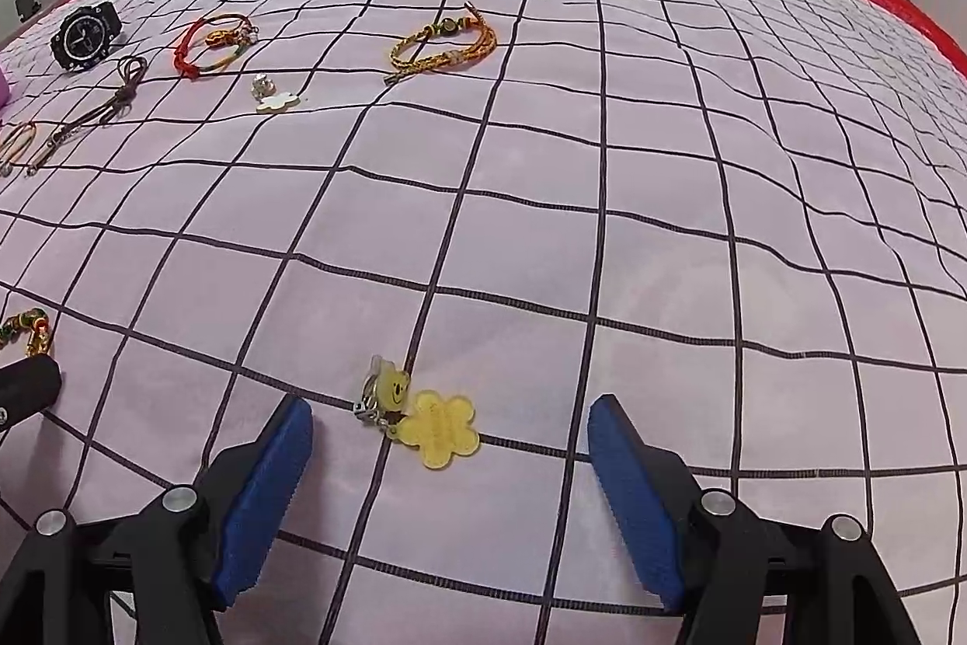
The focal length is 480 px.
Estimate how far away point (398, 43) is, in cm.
22.2
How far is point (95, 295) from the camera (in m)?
0.138
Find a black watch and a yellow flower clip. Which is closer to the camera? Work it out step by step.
Black watch: at (83, 41), depth ≈ 26.2 cm
Yellow flower clip: at (437, 427), depth ≈ 11.4 cm
Depths: 11.4 < 26.2
Answer: yellow flower clip
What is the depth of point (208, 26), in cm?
26.4
